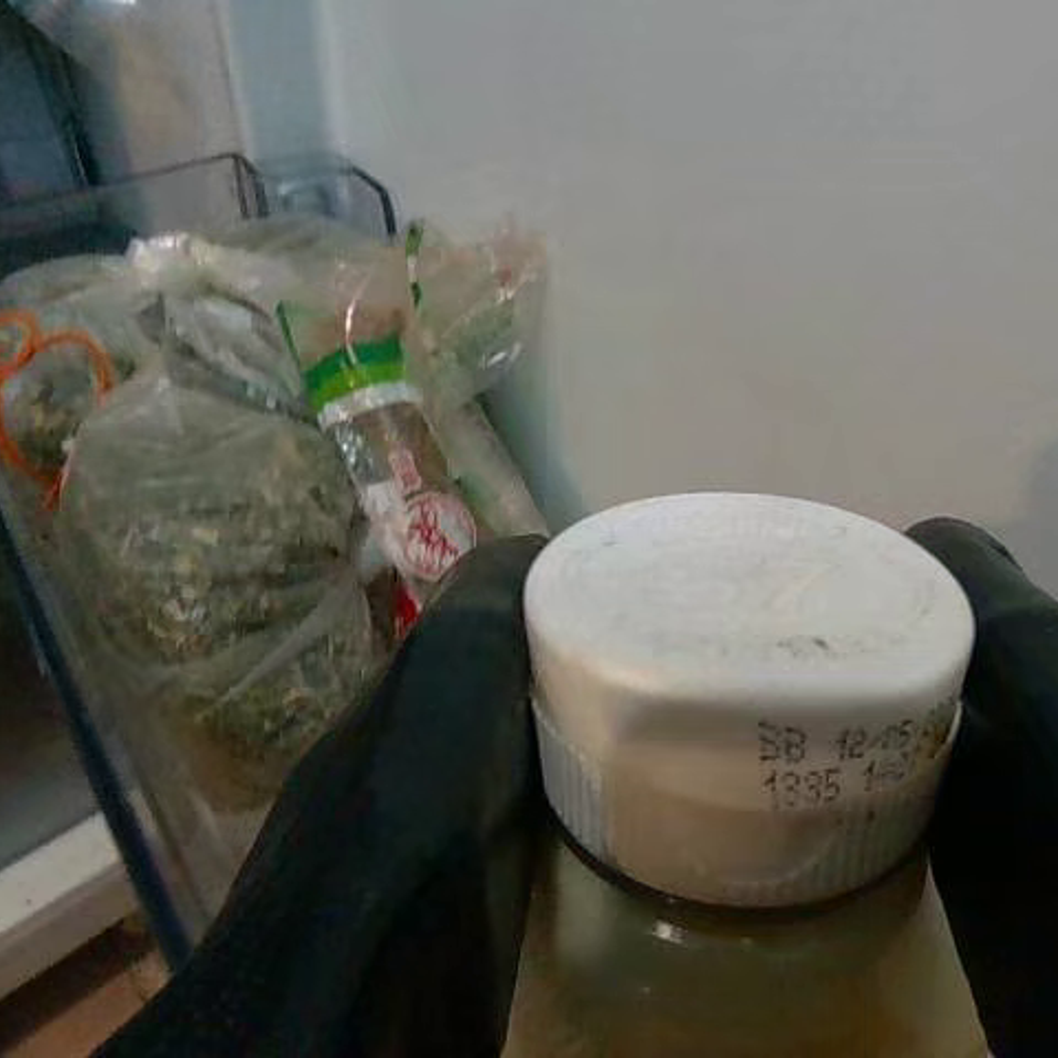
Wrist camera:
<question>How much distance separates the camera from the white cap?</question>
<answer>~0.062 m</answer>
<question>Please work out how wide the white cap is.</question>
<answer>~0.031 m</answer>
